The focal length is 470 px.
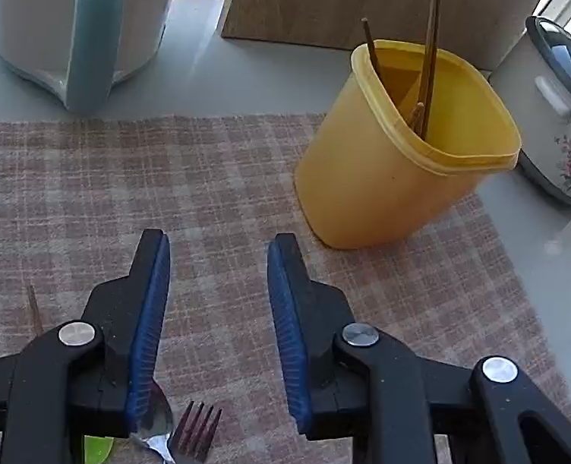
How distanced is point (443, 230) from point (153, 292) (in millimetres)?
413

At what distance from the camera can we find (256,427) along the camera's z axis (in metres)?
0.292

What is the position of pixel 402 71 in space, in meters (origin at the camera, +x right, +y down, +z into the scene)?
(0.099, -0.127, 0.360)

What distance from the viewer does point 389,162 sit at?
29.5 centimetres

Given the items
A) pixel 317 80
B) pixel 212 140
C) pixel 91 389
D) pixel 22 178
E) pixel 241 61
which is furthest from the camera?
pixel 317 80

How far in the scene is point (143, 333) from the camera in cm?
8.4

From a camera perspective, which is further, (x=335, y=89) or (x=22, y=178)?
(x=335, y=89)

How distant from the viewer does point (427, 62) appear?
1.145 ft

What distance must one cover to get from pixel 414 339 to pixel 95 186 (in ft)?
0.930

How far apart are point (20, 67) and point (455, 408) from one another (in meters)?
0.377

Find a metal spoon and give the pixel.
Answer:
(156, 415)

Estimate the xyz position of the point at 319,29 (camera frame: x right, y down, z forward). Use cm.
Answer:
(4.5, -23.7, 51.9)

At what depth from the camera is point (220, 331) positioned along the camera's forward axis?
31.5cm

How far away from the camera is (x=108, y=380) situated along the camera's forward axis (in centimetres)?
7.5

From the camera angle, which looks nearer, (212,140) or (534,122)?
(212,140)

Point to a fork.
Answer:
(195, 430)

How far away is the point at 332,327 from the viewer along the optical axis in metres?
0.090

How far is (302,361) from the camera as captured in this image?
0.272 feet

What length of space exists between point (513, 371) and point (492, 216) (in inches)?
18.80
